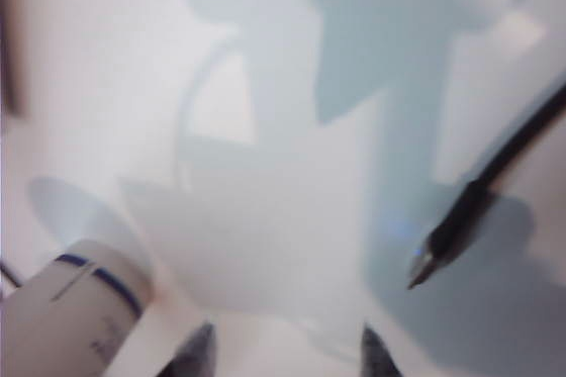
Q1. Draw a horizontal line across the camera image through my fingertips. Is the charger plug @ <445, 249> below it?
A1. no

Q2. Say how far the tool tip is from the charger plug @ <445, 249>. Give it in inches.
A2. 2.2

